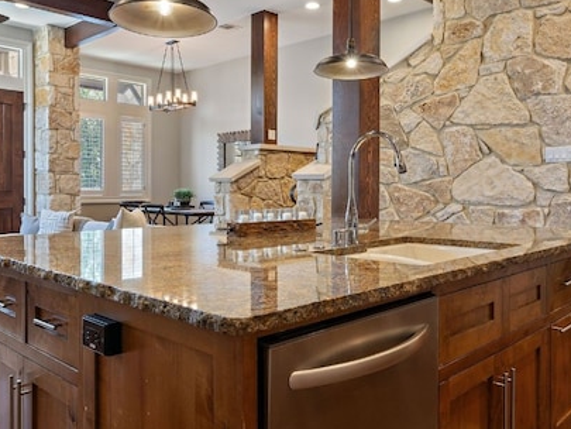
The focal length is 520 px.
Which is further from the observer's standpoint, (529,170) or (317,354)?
(529,170)

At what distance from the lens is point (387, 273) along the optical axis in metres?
1.31

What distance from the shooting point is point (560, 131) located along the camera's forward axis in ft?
12.1

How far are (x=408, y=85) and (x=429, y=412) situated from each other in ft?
11.6

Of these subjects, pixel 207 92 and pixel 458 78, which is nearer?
pixel 458 78

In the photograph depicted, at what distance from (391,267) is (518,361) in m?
0.66

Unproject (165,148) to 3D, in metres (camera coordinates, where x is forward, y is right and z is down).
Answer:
(9.46, -2.22, -1.22)

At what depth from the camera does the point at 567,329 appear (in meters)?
2.01

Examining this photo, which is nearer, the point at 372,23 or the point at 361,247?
the point at 361,247

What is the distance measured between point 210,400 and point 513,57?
3762 millimetres

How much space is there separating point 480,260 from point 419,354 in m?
0.41

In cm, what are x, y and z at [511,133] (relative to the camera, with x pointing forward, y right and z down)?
(391, 170, -62)

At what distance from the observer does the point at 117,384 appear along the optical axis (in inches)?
46.4

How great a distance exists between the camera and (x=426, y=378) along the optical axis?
50.9 inches

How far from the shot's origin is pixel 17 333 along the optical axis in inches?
61.0

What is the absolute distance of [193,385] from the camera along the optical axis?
0.99 m

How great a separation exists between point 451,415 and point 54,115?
6.46 m

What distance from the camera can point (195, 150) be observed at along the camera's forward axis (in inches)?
368

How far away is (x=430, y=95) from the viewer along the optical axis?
4.29m

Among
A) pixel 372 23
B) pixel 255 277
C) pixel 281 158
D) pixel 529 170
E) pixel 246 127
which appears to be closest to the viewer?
pixel 255 277

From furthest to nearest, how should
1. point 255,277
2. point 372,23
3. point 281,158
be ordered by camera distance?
1. point 281,158
2. point 372,23
3. point 255,277

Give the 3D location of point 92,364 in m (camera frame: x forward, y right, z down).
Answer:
(1.25, -0.46, 0.36)

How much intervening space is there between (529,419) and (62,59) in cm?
674
